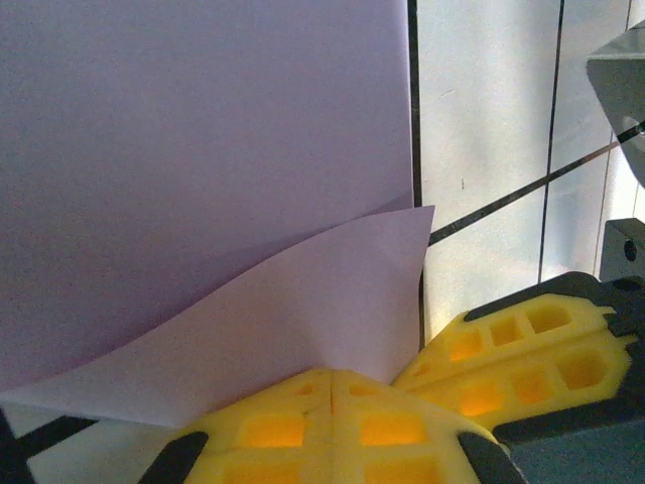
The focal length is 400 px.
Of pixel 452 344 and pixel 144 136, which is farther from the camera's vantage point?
pixel 452 344

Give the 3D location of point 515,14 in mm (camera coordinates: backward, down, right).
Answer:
(-131, -76, 65)

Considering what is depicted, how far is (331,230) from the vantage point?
0.091 meters

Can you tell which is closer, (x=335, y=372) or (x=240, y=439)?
(x=240, y=439)

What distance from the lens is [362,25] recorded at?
0.086m

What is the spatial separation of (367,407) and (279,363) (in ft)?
0.075

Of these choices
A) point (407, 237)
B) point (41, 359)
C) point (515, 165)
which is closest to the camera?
point (41, 359)

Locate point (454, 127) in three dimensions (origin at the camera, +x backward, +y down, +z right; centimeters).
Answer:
(-11.8, -3.5, 4.0)

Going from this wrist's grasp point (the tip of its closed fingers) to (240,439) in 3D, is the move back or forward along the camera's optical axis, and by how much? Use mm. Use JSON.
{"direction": "back", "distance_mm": 29}

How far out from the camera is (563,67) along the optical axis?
16.8cm

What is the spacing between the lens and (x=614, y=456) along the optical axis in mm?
79

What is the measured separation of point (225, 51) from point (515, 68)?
0.114m

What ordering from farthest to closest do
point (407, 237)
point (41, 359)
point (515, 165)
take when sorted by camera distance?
point (515, 165) > point (407, 237) > point (41, 359)

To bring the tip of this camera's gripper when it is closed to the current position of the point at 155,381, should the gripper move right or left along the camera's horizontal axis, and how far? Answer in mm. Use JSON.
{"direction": "left", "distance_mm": 30}

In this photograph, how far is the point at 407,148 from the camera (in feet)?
0.344

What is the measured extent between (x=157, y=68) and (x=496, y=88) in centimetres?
11.2

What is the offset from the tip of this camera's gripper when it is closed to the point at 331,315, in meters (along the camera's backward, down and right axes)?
(-0.002, -0.017, 0.001)

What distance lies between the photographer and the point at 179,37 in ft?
0.201

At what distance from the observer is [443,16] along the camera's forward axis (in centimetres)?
10.5

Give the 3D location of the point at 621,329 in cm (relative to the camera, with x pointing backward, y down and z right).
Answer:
(-9.4, 2.0, 7.2)

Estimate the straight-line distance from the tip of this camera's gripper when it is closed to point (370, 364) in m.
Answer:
0.020

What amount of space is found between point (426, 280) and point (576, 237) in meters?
0.154

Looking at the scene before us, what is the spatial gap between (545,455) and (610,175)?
0.772ft

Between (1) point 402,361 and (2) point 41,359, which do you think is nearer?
(2) point 41,359

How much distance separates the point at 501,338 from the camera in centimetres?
11.5

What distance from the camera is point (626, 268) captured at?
0.124 m

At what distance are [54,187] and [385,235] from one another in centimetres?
7.4
